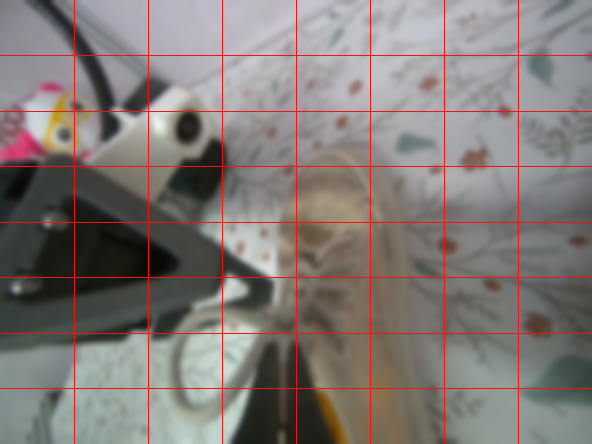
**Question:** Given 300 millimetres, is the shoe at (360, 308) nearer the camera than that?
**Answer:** Yes.

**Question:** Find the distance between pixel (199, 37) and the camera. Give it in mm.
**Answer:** 493 millimetres, roughly.

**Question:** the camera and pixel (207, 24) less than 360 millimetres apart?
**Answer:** No.

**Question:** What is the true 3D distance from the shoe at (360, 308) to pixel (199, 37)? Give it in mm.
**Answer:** My estimate is 582 millimetres.

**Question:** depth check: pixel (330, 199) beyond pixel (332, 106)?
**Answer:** No.

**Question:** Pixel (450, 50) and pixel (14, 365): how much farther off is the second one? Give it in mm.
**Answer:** Depth difference is 266 millimetres.

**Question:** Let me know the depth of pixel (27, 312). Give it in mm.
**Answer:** Looks like 79 millimetres.

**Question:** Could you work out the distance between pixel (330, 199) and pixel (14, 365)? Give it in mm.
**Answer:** 740 millimetres or so.

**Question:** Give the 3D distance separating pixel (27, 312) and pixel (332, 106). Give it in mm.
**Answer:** Just about 286 millimetres.

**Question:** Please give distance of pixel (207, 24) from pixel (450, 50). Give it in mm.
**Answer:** That's roughly 443 millimetres.

